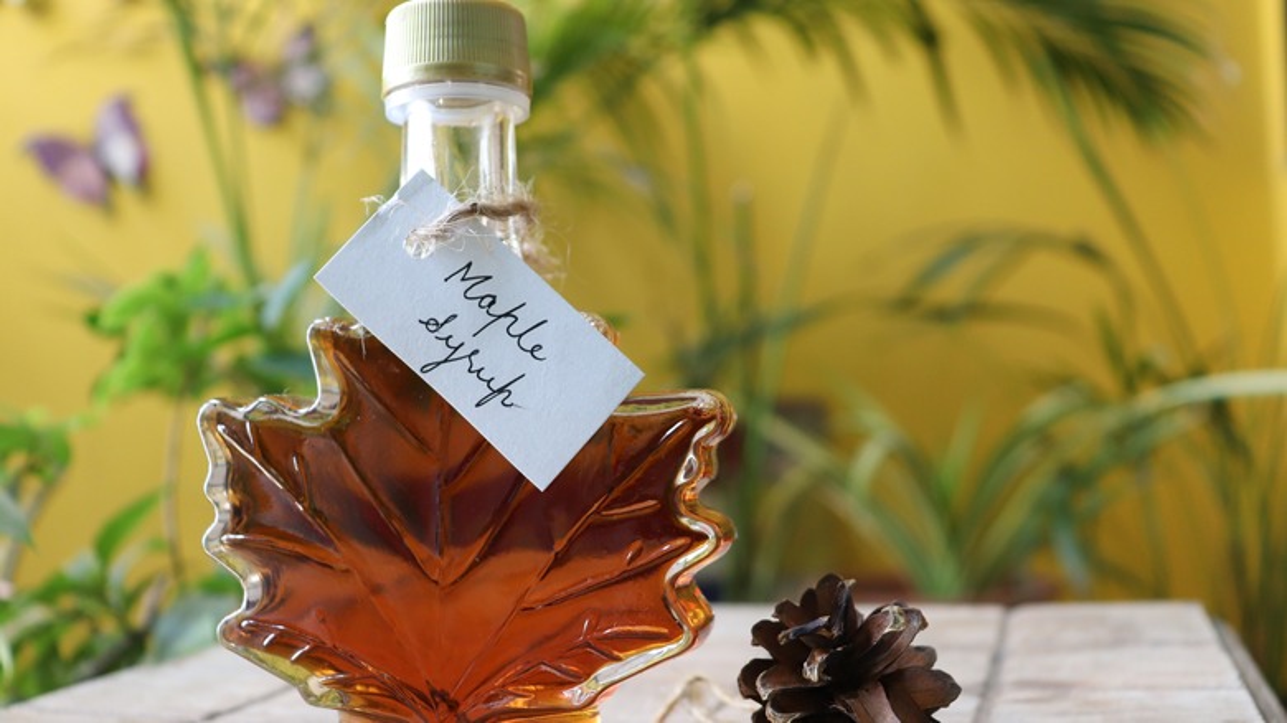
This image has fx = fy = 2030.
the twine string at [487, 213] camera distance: 42.5 centimeters
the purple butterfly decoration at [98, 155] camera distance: 113.4 centimeters
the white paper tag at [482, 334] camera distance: 42.2 centimeters
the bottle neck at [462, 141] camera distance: 44.3 centimeters
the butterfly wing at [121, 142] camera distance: 113.3 centimeters
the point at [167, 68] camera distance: 114.2 centimeters
